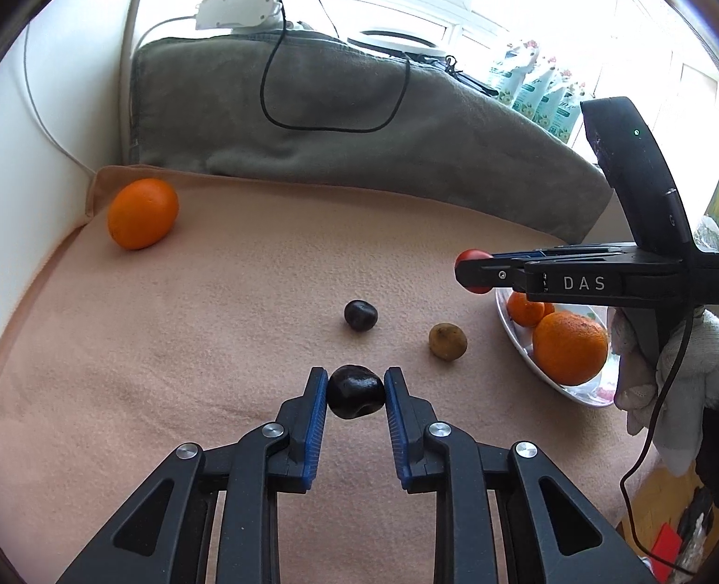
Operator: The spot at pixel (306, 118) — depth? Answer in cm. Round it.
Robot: 28
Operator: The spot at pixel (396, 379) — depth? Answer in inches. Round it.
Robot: 4
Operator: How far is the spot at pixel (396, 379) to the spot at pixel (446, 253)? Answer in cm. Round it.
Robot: 24
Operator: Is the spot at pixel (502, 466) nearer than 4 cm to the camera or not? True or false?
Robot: False.
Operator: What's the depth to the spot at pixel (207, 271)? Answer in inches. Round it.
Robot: 8
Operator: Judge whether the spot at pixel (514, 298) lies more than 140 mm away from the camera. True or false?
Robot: True.
